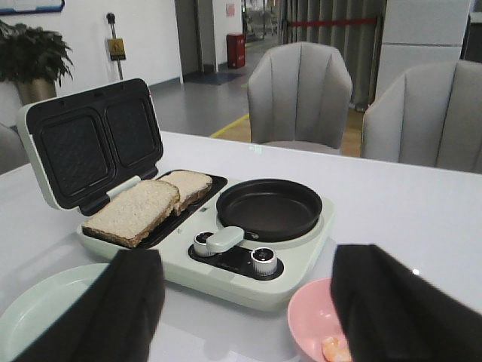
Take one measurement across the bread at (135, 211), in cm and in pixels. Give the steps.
True size ≈ 13.6 cm
Edge pixels: (103, 239), (170, 184)
Size in the image = √((170 - 103)² + (239 - 184)²) = 87 px
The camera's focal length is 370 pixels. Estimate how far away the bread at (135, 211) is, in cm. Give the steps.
Distance from the camera = focal length × true size / size in the image = 370 × 13.6 / 87 = 57.8 cm
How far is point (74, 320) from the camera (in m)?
0.079
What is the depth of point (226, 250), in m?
0.450
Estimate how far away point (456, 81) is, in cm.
121.5
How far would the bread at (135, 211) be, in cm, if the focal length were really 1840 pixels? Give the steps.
Distance from the camera = focal length × true size / size in the image = 1840 × 13.6 / 87 = 287.6 cm
